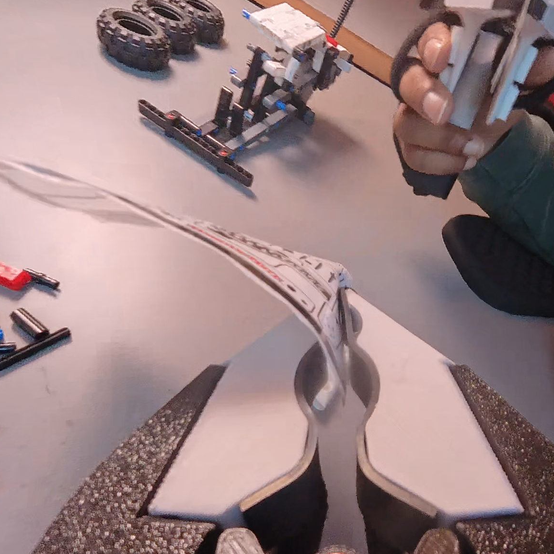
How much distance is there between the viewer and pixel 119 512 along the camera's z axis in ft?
0.21

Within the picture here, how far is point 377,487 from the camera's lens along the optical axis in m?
0.06

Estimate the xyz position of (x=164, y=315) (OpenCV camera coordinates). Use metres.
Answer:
(-0.059, 0.025, 0.230)

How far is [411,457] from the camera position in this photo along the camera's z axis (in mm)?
65

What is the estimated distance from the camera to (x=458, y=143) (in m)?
0.26

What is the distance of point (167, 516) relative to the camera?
6.3cm

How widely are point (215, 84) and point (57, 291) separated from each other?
287 mm

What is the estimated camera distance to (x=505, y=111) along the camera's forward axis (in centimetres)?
20.7

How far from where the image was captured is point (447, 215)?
0.42m

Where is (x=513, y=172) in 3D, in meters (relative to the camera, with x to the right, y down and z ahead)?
(0.208, -0.089, 0.320)

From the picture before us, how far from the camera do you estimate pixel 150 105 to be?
13.54 inches

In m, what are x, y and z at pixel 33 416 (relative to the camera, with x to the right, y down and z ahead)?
(-0.099, 0.062, 0.178)

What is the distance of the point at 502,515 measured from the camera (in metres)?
0.05
